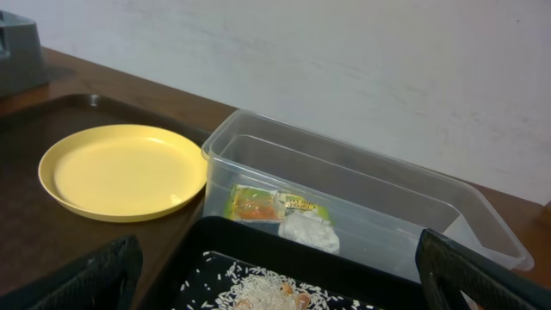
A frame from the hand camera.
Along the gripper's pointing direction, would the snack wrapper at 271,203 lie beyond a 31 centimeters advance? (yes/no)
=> No.
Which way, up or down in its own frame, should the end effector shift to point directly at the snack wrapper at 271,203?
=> Down.
